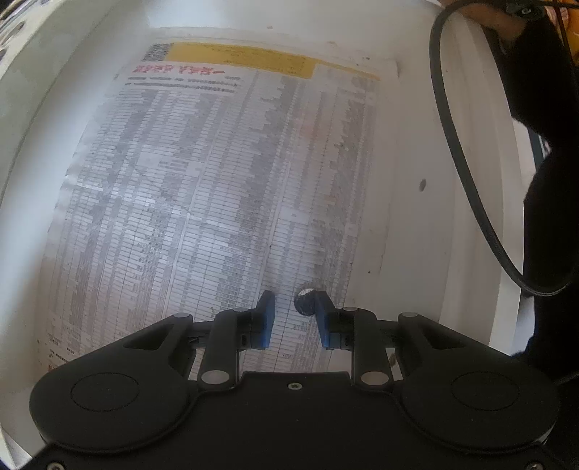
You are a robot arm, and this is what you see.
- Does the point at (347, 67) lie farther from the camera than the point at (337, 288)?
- Yes
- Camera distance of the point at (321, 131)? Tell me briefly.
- Estimated at 194 mm.
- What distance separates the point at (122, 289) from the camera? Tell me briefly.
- 165 mm, roughly.
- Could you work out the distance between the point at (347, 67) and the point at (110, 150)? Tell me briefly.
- 218 mm or so.
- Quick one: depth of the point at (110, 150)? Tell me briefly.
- Approximately 180 mm.
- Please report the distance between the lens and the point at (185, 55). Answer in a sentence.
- It's 200 mm away.
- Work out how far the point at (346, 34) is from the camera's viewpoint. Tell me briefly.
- Depth: 193 mm.
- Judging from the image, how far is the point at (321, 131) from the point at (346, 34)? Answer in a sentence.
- My estimate is 107 mm.
